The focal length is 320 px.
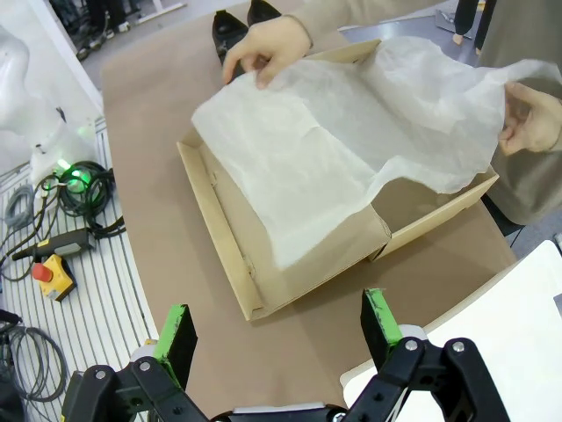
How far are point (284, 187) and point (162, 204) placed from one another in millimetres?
239

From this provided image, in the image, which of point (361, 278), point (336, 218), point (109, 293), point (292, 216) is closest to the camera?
point (336, 218)

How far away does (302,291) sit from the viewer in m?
0.42

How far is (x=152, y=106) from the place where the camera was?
63.3cm

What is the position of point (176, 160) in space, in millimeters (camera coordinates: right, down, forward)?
(-198, -107, 572)

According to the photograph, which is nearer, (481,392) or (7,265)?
(481,392)

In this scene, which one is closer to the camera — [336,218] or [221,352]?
[336,218]

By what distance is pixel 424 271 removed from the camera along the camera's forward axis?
0.46 metres

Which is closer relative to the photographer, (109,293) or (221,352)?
(221,352)

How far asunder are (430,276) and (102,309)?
652 mm

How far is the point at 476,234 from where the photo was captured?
47.9 cm

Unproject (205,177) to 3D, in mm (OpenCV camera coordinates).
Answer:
(-130, -70, 536)

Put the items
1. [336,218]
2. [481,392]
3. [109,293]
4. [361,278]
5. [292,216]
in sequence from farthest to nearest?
1. [109,293]
2. [361,278]
3. [292,216]
4. [336,218]
5. [481,392]

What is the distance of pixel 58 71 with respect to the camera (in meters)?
1.32

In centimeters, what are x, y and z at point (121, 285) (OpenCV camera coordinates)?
(-35.0, 14.8, 62.7)

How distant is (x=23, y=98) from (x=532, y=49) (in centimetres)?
95.8

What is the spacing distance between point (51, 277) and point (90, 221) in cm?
16.7

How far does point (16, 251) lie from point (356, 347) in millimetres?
871

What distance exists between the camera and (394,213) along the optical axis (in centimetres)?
50.3

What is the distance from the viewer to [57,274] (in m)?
0.58

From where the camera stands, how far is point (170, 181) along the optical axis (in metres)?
0.55

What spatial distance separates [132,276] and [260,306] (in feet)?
1.11

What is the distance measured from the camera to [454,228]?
48.7 centimetres
